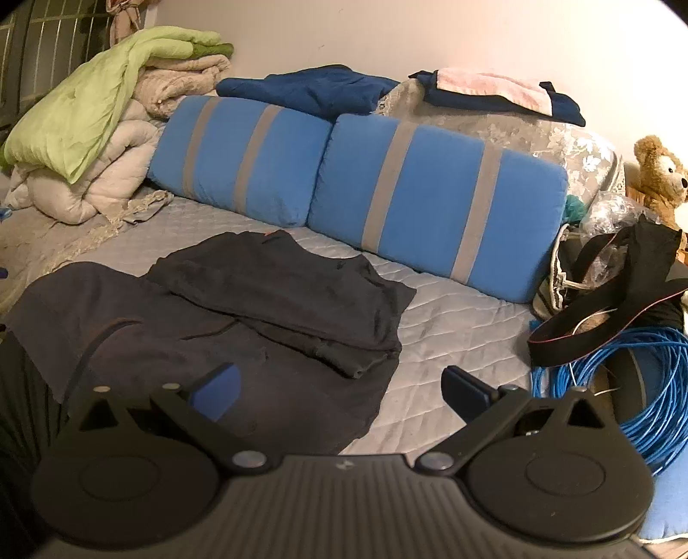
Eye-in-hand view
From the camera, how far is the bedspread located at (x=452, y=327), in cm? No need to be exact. 55 cm from the camera.
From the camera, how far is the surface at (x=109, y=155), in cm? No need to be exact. 70 cm from the camera.
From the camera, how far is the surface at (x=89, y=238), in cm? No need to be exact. 64 cm from the camera.
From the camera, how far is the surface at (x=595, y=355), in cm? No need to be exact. 43 cm from the camera.
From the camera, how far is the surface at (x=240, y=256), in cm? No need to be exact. 59 cm from the camera.
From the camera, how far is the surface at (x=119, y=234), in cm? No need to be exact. 70 cm from the camera.
